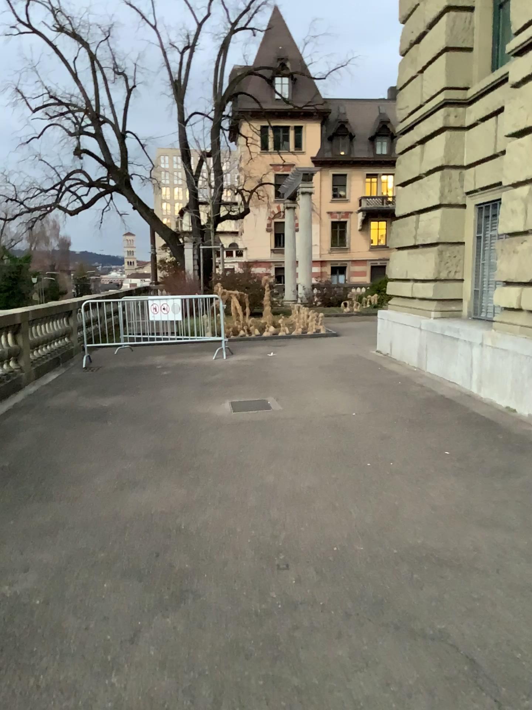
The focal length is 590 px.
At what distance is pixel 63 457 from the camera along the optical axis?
4820mm

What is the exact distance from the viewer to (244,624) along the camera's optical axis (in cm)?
249

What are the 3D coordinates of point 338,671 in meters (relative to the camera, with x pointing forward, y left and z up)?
(2.18, -0.27, -1.20)

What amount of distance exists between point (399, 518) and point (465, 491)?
0.63 metres

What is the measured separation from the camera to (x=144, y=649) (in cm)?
235

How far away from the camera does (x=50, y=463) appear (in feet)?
15.4

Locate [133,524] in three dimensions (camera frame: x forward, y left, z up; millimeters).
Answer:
(3496, 786, -1054)

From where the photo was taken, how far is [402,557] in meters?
2.99

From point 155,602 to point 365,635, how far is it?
0.96 metres

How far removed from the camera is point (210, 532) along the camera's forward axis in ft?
11.0

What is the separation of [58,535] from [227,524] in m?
0.98

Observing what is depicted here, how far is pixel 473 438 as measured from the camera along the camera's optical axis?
4.83 meters

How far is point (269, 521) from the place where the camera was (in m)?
3.47

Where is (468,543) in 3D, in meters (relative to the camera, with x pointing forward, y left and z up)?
(3.10, -1.08, -1.04)

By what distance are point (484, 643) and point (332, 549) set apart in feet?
3.12

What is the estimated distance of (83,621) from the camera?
2549 mm
